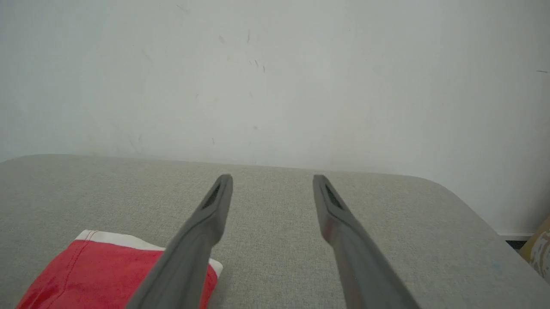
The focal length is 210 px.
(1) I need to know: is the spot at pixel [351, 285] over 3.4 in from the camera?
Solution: no
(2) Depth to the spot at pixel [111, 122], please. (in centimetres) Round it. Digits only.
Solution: 62
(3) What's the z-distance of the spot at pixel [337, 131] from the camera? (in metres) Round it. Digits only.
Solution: 0.56
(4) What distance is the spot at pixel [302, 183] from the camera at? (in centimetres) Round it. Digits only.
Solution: 41
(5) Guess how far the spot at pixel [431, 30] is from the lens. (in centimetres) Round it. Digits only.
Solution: 43
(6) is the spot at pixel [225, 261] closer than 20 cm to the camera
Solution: no
